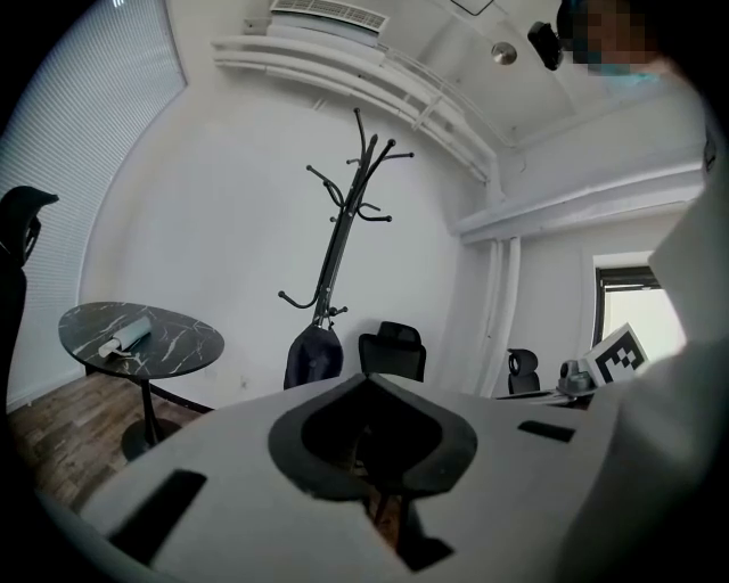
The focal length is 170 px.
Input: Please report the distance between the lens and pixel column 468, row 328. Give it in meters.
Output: 1.47 meters from the camera.
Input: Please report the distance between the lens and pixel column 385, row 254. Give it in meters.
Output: 1.28 meters from the camera.
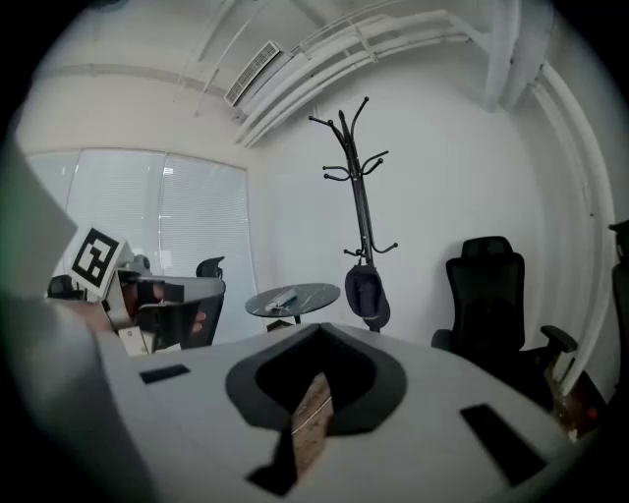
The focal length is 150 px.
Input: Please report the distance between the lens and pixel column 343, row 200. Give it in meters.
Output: 1.33 meters from the camera.
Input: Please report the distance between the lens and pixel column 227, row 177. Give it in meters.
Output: 1.69 meters from the camera.
